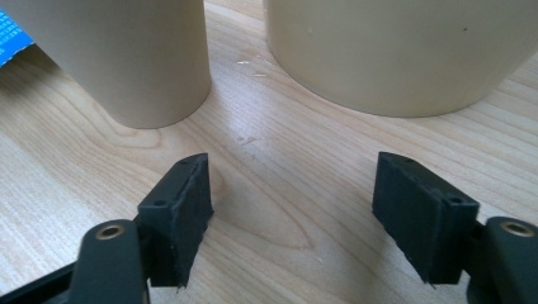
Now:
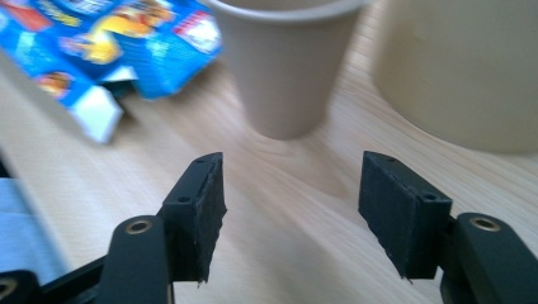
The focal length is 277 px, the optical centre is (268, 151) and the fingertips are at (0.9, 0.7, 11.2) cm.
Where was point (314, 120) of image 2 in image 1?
[195, 102]
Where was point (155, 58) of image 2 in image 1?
out of view
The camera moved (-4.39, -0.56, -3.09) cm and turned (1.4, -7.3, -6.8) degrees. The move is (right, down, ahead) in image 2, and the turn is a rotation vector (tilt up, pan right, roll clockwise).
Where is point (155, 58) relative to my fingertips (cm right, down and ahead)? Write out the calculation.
Same point in image 1: out of view, so can't triangulate
Depth ≈ 16.8 cm
Right of the camera = (x - centre x) * depth / focal length = (155 - 268) * 16.8 / 277 = -6.9 cm
Down from the camera = (y - centre y) * depth / focal length = (58 - 151) * 16.8 / 277 = -5.6 cm
From the fingertips = (right, down, depth) - fingertips = (-6.9, -5.6, 16.8) - (0.9, 0.7, 11.2) = (-7.8, -6.3, 5.6) cm
Would the fingertips close on that exact spot? no
